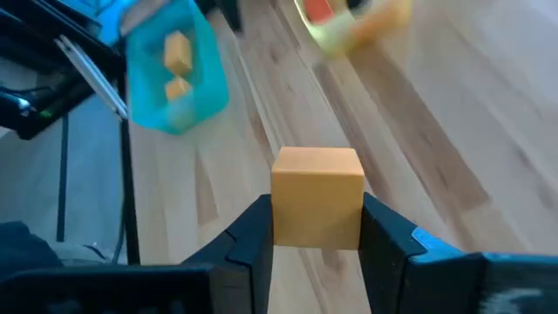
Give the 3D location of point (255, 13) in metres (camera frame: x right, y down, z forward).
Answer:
(-0.044, -0.228, 0.445)

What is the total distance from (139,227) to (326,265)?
273 mm

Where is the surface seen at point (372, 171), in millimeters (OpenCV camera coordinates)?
(92, 14, 295)

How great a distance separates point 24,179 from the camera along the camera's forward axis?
2.137 metres

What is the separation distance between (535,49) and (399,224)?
0.309m

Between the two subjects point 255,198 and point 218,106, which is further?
point 218,106

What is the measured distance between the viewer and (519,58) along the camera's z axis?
27.3 cm

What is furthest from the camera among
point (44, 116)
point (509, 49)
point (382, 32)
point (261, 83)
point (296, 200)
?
point (44, 116)

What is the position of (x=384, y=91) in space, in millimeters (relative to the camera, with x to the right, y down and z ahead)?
(113, -75, 318)

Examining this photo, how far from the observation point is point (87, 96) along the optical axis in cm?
54.6

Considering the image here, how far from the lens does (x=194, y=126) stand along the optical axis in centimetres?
41.9

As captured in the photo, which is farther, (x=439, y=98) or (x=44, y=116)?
(x=44, y=116)

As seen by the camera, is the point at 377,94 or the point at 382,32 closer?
the point at 377,94

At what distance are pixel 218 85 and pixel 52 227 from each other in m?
2.089

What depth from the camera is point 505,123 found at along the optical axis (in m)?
0.260

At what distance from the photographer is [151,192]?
1.353ft

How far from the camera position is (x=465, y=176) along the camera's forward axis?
26.0 cm

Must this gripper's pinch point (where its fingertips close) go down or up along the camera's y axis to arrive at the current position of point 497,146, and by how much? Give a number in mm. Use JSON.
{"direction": "up", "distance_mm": 28}

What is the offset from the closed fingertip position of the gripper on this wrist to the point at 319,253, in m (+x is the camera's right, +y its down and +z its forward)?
(0.026, 0.079, 0.181)

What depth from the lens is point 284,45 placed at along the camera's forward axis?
399 mm

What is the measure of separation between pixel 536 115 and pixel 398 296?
28.3 centimetres

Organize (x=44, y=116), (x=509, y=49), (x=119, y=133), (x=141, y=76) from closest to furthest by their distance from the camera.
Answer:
(x=509, y=49) → (x=141, y=76) → (x=119, y=133) → (x=44, y=116)

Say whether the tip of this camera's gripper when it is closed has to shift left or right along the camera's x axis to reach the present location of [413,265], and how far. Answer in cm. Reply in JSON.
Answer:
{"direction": "right", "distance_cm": 1.7}

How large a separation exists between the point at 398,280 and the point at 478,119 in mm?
269

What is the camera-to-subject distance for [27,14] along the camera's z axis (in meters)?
0.398

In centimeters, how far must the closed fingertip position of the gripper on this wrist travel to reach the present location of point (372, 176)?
20.1

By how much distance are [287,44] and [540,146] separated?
30.7cm
